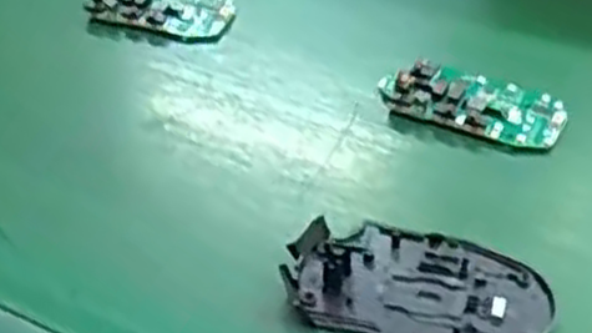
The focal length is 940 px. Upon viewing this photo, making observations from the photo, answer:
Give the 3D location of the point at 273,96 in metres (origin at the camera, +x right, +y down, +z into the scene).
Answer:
(-0.013, -0.039, 0.530)

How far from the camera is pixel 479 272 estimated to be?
42.3 centimetres

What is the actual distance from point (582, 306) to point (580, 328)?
1.2 cm

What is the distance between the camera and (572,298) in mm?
408

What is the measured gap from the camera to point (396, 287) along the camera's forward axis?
1.378 ft

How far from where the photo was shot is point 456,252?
0.432m

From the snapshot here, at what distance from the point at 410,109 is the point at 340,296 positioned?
13.5 centimetres

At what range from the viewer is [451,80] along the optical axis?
52.1 centimetres

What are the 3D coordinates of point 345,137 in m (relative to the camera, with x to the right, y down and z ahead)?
(0.026, -0.015, 0.504)

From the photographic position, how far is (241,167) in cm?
49.2

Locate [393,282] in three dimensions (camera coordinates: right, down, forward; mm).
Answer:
(44, 53, 421)

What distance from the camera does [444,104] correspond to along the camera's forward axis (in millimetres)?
506

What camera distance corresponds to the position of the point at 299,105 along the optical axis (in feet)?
1.719

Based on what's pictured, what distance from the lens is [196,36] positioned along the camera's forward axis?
1.897 ft
